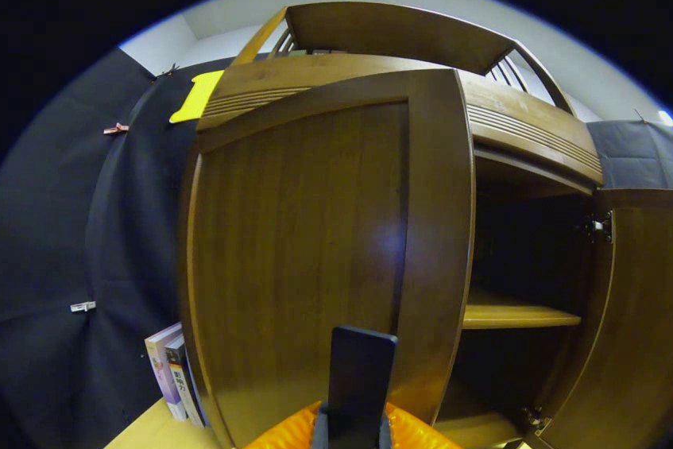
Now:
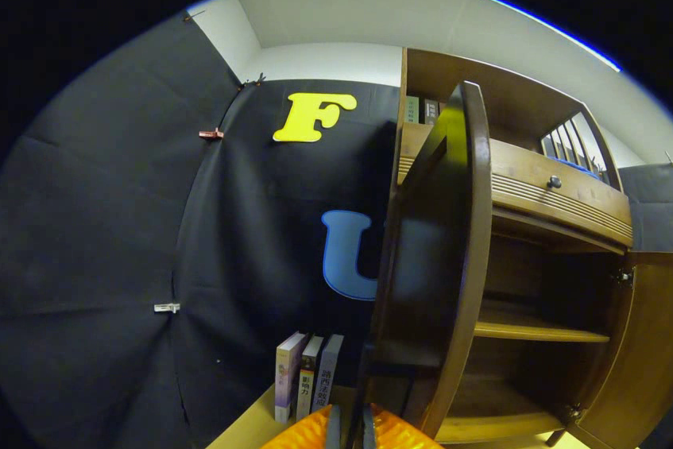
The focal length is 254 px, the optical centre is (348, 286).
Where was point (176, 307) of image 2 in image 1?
[91, 305]
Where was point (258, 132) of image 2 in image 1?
[159, 118]
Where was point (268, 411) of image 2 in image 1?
[167, 408]
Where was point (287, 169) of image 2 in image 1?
[179, 149]
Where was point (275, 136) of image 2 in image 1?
[171, 119]
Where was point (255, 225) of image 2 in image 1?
[150, 211]
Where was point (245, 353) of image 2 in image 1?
hidden
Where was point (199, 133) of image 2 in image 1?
[103, 131]
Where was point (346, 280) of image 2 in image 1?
hidden
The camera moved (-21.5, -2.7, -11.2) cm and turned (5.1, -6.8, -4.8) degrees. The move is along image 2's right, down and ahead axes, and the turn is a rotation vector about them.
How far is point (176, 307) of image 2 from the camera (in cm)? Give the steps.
Match in image 1: (91, 305)
Lens distortion: too large to triangulate
Depth by eye: about 72.2 cm
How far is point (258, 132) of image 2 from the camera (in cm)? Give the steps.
Match in image 1: (159, 118)
Lens distortion: too large to triangulate
Depth by eye: about 75.3 cm
